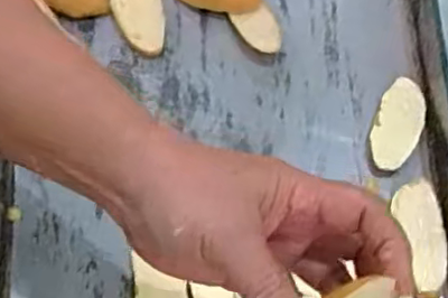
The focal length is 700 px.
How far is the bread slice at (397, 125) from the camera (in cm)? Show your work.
Endpoints: (413, 81), (381, 172)
Real size: about 7.9 cm
Apparent size = sqrt((413 - 381)^2 + (172 - 81)^2) = 96 px
Depth = focal length * real size / apparent size = 700 * 7.9 / 96 = 57.6 cm
